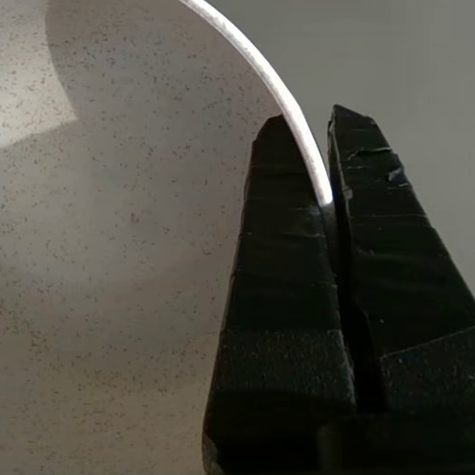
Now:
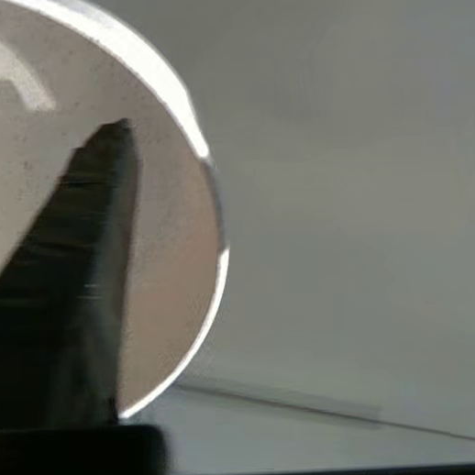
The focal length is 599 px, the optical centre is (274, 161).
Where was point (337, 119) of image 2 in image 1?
[317, 55]
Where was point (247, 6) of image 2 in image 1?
out of view
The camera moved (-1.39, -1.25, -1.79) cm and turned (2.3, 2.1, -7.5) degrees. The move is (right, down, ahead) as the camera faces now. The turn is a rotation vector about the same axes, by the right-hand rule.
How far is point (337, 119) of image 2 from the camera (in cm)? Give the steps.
Same point in image 1: (317, 55)
Lens distortion: small
Corrected for the turn = (317, 55) rotated by (-2.3, -2.1, 7.5) degrees = (307, 85)
Disparity in y = 85 - 119 = -34 px
Pixels from centre = 85 - 161 = -76 px
Depth = (focal length · move down - pixels from centre · move ahead) / disparity = (599 · (-1.25) - (-76) · (-1.79)) / (-34) = (-748.75 - 136.04) / (-34) = -884.79 / (-34) = 26.0 cm
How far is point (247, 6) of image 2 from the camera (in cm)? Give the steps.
Same point in image 1: out of view, so can't triangulate
Depth ≈ 24.5 cm
